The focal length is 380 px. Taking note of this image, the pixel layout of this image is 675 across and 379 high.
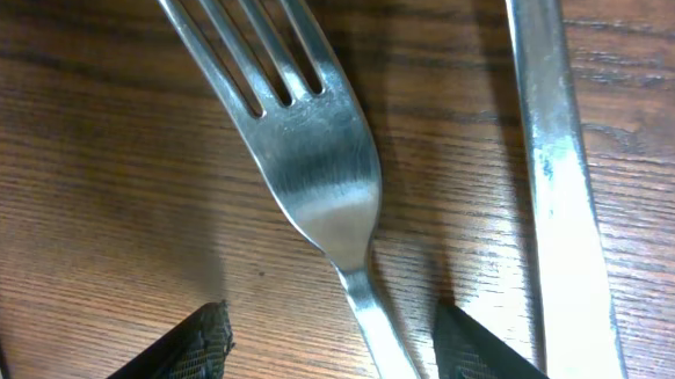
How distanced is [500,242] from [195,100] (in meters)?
0.078

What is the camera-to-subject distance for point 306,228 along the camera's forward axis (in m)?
0.088

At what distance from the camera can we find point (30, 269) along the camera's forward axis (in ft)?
0.363

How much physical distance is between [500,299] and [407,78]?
0.059m

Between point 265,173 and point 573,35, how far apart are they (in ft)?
0.221

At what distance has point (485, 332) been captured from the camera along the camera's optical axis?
77 mm

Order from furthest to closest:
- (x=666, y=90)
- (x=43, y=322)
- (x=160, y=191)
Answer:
(x=43, y=322)
(x=160, y=191)
(x=666, y=90)

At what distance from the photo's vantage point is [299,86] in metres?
0.077

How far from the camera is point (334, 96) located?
77 mm

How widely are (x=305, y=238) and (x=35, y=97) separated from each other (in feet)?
0.246

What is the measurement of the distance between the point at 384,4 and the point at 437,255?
0.190 ft

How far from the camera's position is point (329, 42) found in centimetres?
7.7

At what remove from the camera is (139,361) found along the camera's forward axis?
6.4cm

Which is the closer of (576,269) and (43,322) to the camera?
(576,269)

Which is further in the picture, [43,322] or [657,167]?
[43,322]

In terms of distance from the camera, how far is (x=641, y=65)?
72 mm

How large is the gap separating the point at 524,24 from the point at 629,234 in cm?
5.2

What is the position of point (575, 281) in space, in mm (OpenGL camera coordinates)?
(56, -21, -89)

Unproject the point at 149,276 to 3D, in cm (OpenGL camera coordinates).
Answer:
(-5.4, -2.5, -10.6)

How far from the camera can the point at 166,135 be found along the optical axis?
89 millimetres

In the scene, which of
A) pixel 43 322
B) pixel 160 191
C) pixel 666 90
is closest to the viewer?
pixel 666 90

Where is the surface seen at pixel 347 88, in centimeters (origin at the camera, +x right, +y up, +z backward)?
(0.2, 2.1, -7.7)

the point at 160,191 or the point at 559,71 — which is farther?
the point at 160,191
